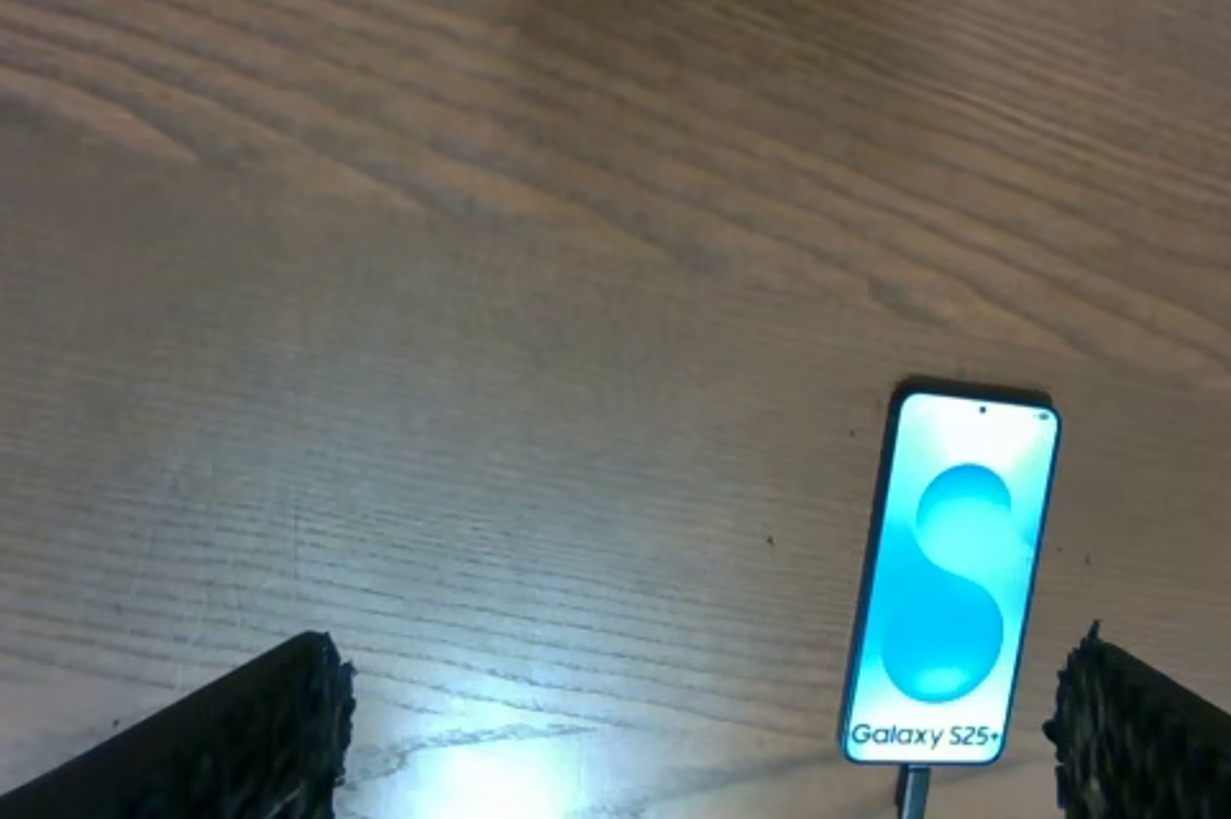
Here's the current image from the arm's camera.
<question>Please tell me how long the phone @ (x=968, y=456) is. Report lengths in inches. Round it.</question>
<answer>6 inches</answer>
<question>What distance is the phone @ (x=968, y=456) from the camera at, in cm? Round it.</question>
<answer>34 centimetres</answer>
